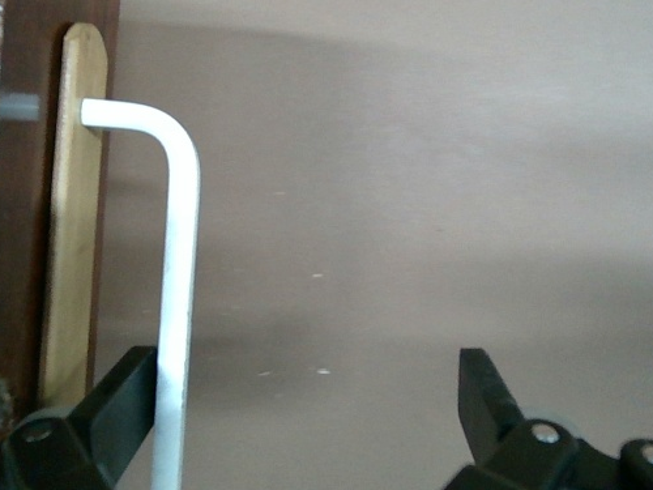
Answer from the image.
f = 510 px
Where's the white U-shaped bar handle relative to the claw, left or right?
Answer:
It's left for the white U-shaped bar handle.
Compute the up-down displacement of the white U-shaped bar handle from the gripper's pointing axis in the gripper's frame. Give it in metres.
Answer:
Offset is 0.083 m up.
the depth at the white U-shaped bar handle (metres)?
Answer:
About 0.131 m.
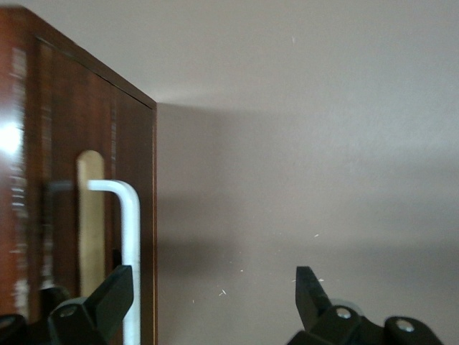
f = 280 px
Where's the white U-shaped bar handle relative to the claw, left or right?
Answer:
It's left for the white U-shaped bar handle.
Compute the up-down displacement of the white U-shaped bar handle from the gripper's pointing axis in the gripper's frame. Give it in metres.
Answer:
Offset is 0.050 m up.
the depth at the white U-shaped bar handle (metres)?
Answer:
About 0.186 m.
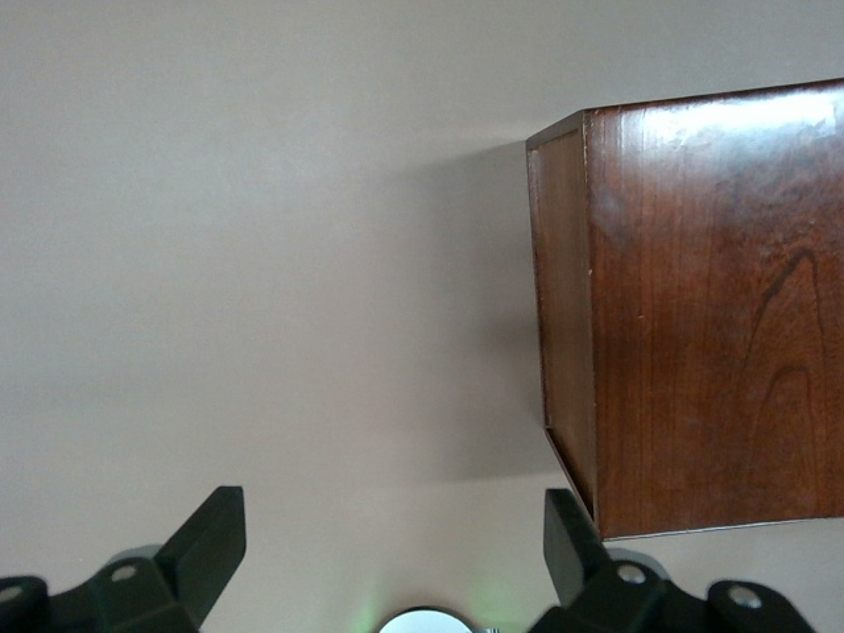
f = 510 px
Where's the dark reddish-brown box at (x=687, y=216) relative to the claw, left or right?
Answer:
It's right for the dark reddish-brown box.
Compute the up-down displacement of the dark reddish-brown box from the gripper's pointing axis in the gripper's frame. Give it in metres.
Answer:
Offset is 0.120 m up.
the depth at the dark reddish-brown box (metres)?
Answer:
About 0.366 m.
